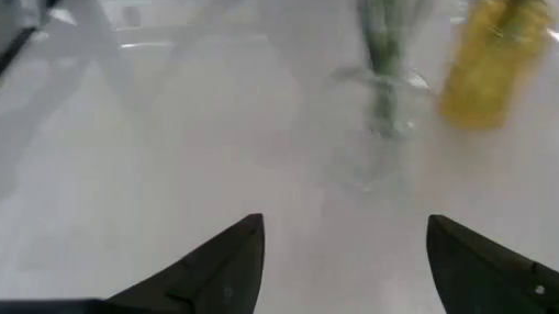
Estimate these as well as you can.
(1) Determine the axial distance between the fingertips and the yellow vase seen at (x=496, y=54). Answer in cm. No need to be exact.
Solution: about 20 cm
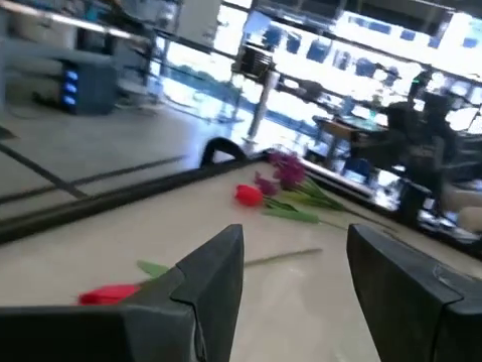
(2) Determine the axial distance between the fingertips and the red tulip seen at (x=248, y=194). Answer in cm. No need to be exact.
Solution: about 42 cm
